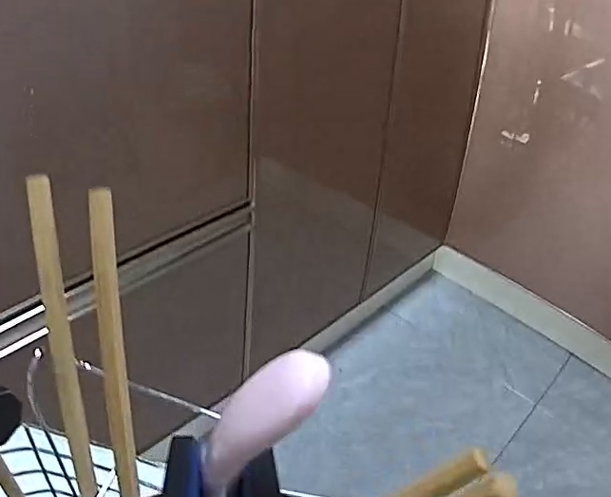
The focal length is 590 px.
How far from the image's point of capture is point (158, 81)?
0.522 metres

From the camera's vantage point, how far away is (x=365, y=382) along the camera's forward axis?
3.436 feet

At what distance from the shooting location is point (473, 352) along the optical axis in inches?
44.76

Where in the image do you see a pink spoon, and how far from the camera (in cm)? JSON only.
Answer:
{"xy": [268, 409], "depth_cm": 10.1}

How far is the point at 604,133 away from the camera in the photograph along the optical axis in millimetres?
927

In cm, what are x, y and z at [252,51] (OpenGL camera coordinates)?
(-5.2, 21.0, -59.6)

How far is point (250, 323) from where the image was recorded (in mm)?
826

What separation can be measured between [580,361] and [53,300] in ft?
3.870

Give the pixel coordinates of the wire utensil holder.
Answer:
(59, 494)

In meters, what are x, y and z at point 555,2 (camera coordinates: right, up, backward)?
(0.446, 0.430, -0.890)

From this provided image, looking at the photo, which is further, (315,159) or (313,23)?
(315,159)

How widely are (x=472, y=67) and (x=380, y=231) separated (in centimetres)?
35.7

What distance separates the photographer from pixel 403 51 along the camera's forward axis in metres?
0.822

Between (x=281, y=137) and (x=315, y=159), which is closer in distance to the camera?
(x=281, y=137)

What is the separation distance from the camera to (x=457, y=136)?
1089mm

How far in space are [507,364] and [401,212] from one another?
383 mm

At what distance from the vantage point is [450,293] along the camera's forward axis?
127.9 cm

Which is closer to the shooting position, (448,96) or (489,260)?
(448,96)

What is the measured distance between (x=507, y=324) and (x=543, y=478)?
0.389 meters
